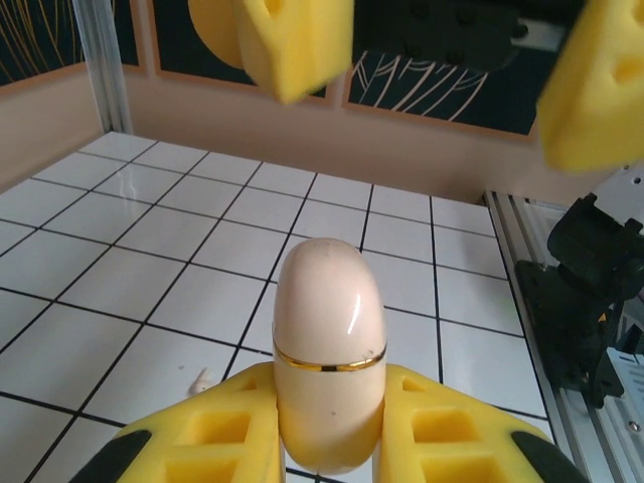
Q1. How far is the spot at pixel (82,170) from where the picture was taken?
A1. 619mm

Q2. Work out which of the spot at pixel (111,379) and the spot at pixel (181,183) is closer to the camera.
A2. the spot at pixel (111,379)

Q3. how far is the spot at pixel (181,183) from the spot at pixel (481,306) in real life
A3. 468mm

